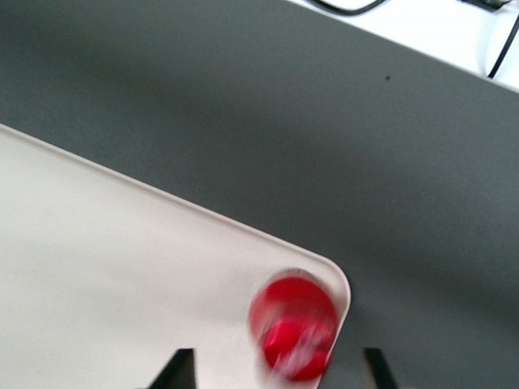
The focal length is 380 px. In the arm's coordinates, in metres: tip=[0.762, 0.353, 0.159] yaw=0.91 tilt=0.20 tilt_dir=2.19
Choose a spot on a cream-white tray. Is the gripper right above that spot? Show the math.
Cream-white tray: at (128, 254)
Spot straight below the gripper: (274, 354)
Error right in the image ≈ -0.125 m
Error up in the image ≈ 0.048 m
Image right, in the arm's axes = (cos(yaw), sin(yaw)) = (cos(0.91), sin(0.91)) = (0.614, 0.790)
Image up, in the arm's axes = (-sin(yaw), cos(yaw)) = (-0.790, 0.614)
Move = error right × image right + error up × image up = -0.125 × (0.614, 0.790) + 0.048 × (-0.790, 0.614) = (-0.115, -0.069) m
Target = tip + move = (0.762, 0.353) + (-0.115, -0.069) = (0.647, 0.284) m
Distance to move = √((-0.115)² + (-0.069)²) = 0.134 m
Lined up (within 0.02 m)? 0.134 ≥ 0.02, so no
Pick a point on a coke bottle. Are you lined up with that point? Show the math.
Coke bottle: at (294, 327)
Spot straight below the gripper: (274, 354)
Error right in the image ≈ 0.010 m
Error up in the image ≈ 0.012 m
Image right, in the arm's axes = (cos(yaw), sin(yaw)) = (cos(0.91), sin(0.91)) = (0.614, 0.790)
Image up, in the arm's axes = (-sin(yaw), cos(yaw)) = (-0.790, 0.614)
Move = error right × image right + error up × image up = 0.010 × (0.614, 0.790) + 0.012 × (-0.790, 0.614) = (-0.003, 0.015) m
Target = tip + move = (0.762, 0.353) + (-0.003, 0.015) = (0.759, 0.368) m
Distance to move = √((-0.003)² + 0.015²) = 0.015 m
Lined up (within 0.02 m)? 0.015 < 0.02, so yes
